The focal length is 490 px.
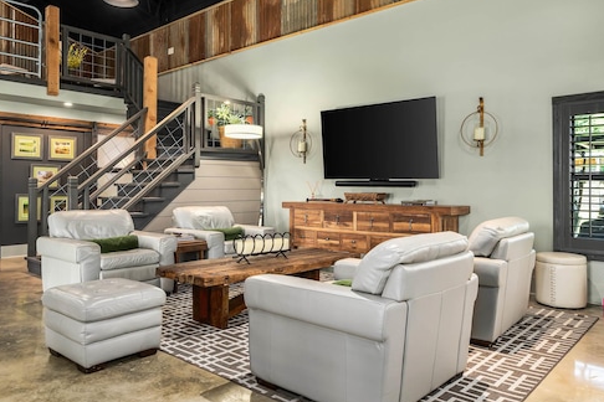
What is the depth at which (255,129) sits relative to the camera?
648cm

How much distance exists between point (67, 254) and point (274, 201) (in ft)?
12.2

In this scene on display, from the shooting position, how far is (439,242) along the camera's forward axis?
8.17 ft

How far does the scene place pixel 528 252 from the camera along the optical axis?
3.91m

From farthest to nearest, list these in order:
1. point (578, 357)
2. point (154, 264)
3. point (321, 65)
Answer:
point (321, 65)
point (154, 264)
point (578, 357)

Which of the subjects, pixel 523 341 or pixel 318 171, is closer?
pixel 523 341

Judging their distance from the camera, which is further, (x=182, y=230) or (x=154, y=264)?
(x=182, y=230)

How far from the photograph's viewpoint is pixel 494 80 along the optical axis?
5334 mm

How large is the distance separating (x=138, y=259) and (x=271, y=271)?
60.5 inches

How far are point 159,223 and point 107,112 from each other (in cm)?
343

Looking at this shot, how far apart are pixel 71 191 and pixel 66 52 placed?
2.80 meters

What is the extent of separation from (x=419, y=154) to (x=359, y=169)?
2.79 ft

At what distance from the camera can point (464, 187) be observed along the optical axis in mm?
5582

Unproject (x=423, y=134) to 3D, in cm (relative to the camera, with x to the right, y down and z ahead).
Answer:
(141, -78, 576)

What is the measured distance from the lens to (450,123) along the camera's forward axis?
18.6 ft

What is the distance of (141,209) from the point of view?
20.3 ft

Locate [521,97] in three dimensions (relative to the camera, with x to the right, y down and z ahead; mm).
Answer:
(2274, -1080, 5138)

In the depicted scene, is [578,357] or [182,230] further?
[182,230]

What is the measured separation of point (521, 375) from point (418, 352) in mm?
1010

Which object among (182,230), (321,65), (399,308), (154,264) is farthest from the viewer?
(321,65)

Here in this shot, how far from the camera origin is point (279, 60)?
292 inches

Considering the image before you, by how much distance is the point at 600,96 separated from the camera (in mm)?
4626

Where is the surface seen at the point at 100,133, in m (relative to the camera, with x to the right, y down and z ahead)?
(-3.64, -1.22, 8.75)
